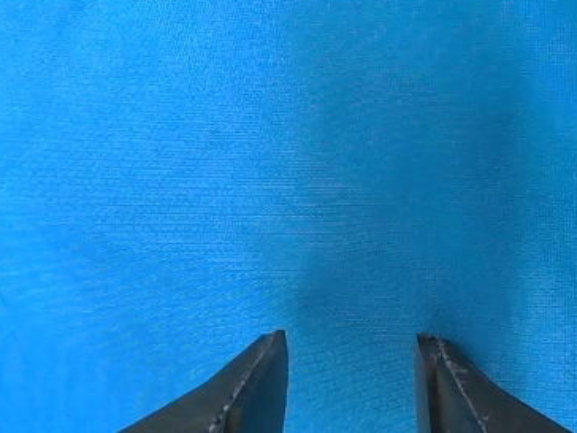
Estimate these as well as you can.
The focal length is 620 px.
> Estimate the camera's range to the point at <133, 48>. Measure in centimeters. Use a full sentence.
The point at <133, 48> has a depth from the camera of 15.4 centimeters.
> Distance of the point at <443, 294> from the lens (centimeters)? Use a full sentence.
The camera sees the point at <443, 294> at a depth of 14.2 centimeters.
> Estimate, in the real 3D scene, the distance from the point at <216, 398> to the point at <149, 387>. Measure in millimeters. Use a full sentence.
The segment joining the point at <216, 398> and the point at <149, 387> has a length of 86 millimeters.
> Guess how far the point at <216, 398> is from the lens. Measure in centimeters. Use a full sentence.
Seen from the camera, the point at <216, 398> lies at a depth of 10.2 centimeters.
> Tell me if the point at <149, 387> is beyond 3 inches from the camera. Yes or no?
Yes
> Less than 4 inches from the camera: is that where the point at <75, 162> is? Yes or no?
No
